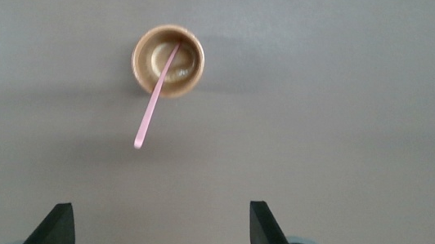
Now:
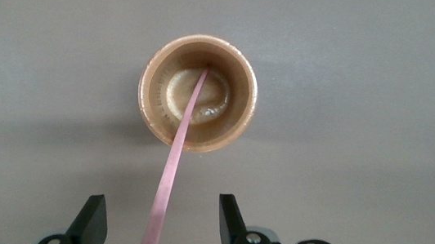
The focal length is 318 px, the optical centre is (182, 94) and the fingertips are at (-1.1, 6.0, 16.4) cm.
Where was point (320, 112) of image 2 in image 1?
[260, 73]
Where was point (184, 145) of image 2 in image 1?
[160, 93]
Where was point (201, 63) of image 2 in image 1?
[175, 38]
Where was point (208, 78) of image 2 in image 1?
[180, 49]
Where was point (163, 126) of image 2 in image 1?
[148, 83]
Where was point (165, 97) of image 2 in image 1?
[150, 63]
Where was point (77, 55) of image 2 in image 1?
[83, 33]
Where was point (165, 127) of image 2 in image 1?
[149, 83]
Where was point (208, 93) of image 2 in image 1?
[180, 60]
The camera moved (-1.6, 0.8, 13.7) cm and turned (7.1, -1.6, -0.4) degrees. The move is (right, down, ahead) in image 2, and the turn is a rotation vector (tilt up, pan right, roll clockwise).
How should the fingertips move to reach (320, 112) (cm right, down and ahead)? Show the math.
In image 1: (260, 73)
Lens distortion: small
Without the rotation = (260, 73) rotated by (-7.1, 1.6, 0.4) degrees = (269, 113)
Parallax in x = 269 - 320 = -51 px
Pixels from centre = 269 - 182 = 87 px
Depth = (focal length * move right - pixels from centre * move ahead) / parallax = (318 * (-1.6) - 87 * 13.7) / (-51) = (-508.8 - 1191.9) / (-51) = -1700.7 / (-51) = 33.3 cm
Right of the camera = (x - centre x) * depth / focal length = (320 - 182) * 33.3 / 318 = 14.5 cm
Down from the camera = (y - centre y) * depth / focal length = (112 - 94) * 33.3 / 318 = 1.9 cm
From the fingertips = (right, down, depth) - fingertips = (14.5, 1.9, 33.3) - (-1.1, 6.0, 16.4) = (15.6, -4.1, 16.9) cm
Would closing now pinch that exact spot? no
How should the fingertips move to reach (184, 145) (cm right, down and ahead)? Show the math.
In image 1: (160, 93)
Lens distortion: small, but the parallax is too slight for a reliable depth
Depth: about 22.3 cm
Right of the camera = (x - centre x) * depth / focal length = (184 - 182) * 22.3 / 318 = 0.1 cm
Down from the camera = (y - centre y) * depth / focal length = (145 - 94) * 22.3 / 318 = 3.6 cm
From the fingertips = (right, down, depth) - fingertips = (0.1, 3.6, 22.3) - (-1.1, 6.0, 16.4) = (1.2, -2.4, 5.9) cm
Would closing now pinch that exact spot? no
